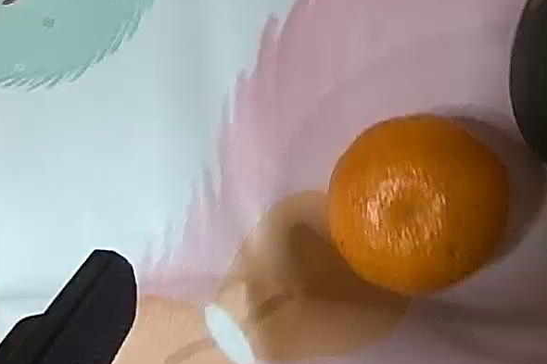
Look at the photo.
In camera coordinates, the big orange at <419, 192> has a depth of 13 centimeters.
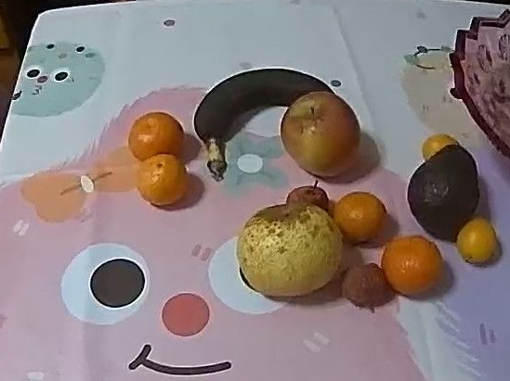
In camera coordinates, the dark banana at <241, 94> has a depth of 49 centimeters.
